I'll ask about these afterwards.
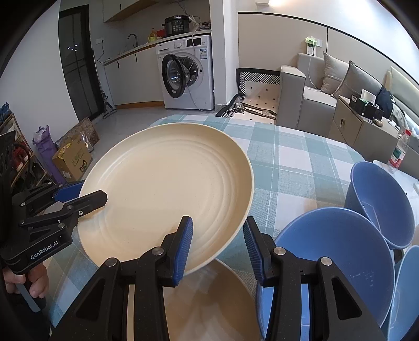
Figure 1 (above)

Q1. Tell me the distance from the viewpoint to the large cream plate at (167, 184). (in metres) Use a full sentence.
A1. Judging by eye, the large cream plate at (167, 184) is 0.173 meters from the camera.

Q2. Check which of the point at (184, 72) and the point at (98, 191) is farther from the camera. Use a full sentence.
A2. Of the point at (184, 72) and the point at (98, 191), the camera is farther from the point at (184, 72).

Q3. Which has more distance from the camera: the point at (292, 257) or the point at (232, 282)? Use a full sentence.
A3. Of the point at (232, 282) and the point at (292, 257), the one with the larger depth is the point at (232, 282).

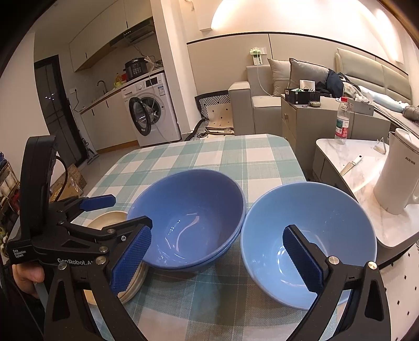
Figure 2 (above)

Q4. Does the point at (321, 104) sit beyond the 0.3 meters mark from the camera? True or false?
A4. true

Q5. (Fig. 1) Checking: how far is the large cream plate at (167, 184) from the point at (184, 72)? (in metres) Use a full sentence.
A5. As the crow flies, the large cream plate at (167, 184) to the point at (184, 72) is 1.359 meters.

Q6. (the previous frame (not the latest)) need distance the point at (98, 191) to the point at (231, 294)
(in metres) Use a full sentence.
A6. The vector from the point at (98, 191) to the point at (231, 294) has a length of 0.183 meters.

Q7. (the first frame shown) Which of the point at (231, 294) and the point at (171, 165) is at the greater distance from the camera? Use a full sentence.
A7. Of the point at (231, 294) and the point at (171, 165), the one with the larger depth is the point at (171, 165).

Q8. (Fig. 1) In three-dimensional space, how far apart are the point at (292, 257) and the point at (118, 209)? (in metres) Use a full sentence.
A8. Measured in 3D, the distance from the point at (292, 257) to the point at (118, 209) is 0.169 meters.

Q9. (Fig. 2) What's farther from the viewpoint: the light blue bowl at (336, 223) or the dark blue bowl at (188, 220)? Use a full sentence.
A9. Of the pair the light blue bowl at (336, 223) and the dark blue bowl at (188, 220), the one farther out is the dark blue bowl.

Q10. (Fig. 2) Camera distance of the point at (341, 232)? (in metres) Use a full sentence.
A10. The point at (341, 232) has a depth from the camera of 0.162 meters.

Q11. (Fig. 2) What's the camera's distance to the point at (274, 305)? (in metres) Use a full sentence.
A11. The point at (274, 305) sits 0.154 meters from the camera.

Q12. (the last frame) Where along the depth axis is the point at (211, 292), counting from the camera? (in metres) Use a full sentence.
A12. The z-distance from the camera to the point at (211, 292) is 0.187 meters.

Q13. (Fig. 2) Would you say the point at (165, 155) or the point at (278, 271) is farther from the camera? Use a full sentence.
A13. Of the point at (165, 155) and the point at (278, 271), the one farther from the camera is the point at (165, 155).

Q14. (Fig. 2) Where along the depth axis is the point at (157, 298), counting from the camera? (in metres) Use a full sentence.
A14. From the lens, the point at (157, 298) is about 0.181 meters away.

